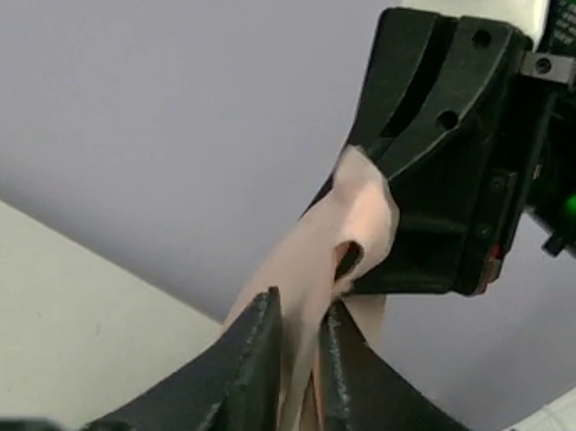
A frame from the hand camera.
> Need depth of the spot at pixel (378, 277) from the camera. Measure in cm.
22.5
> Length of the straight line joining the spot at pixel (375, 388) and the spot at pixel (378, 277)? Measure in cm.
13.6
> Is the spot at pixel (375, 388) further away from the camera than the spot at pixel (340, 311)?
No.
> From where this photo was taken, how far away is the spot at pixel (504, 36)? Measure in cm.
22.1
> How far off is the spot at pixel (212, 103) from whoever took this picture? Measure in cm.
79.7
